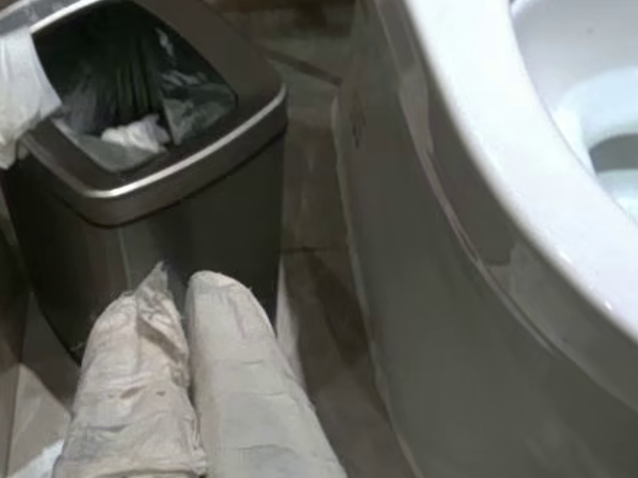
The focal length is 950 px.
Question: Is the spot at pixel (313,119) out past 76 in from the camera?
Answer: no

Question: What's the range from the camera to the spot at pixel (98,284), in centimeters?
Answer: Approximately 70.2 cm.

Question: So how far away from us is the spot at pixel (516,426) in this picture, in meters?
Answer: Somewhere near 0.738 m.

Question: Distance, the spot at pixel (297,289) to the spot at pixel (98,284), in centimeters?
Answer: It's about 31.5 cm.

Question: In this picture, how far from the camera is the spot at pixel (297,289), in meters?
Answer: It's about 0.983 m away.

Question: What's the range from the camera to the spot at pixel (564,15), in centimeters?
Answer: Approximately 68.8 cm.

